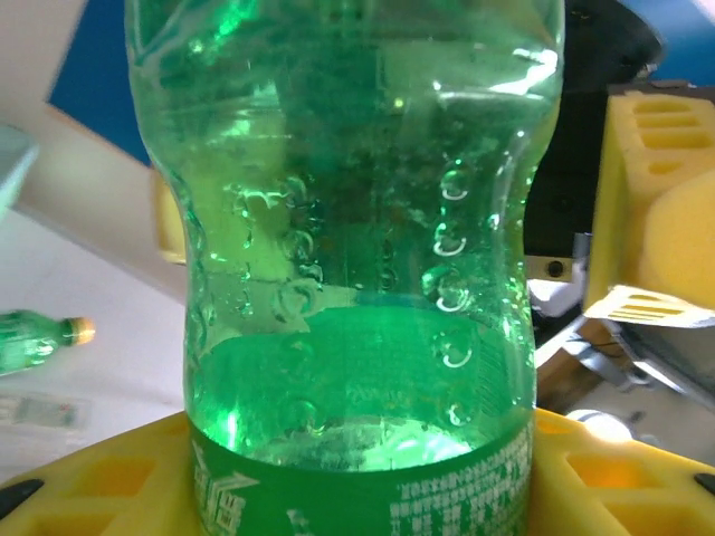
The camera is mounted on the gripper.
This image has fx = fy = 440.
1. Depth to the spot at pixel 623,73, please.
A. 4.0 centimetres
B. 8.6 centimetres
C. 18.8 centimetres
D. 1.8 centimetres
C
2. What's the camera depth reading for the spot at pixel 604,35?
A. 6.9 centimetres
B. 18.4 centimetres
C. 11.3 centimetres
B
3. What's the depth of the spot at pixel 92,103 in this frame?
A. 115.7 centimetres
B. 62.1 centimetres
B
4. Between the spot at pixel 636,199 and the spot at pixel 579,195, what's closest to the camera?
A. the spot at pixel 636,199
B. the spot at pixel 579,195
A
5. Guess how far the spot at pixel 599,105 is from the lens.
A. 19.5 centimetres
B. 5.3 centimetres
C. 12.6 centimetres
D. 8.2 centimetres
C
6. 2.9 centimetres — is the spot at pixel 79,477 closer than that to the camera?
A. No
B. Yes
A
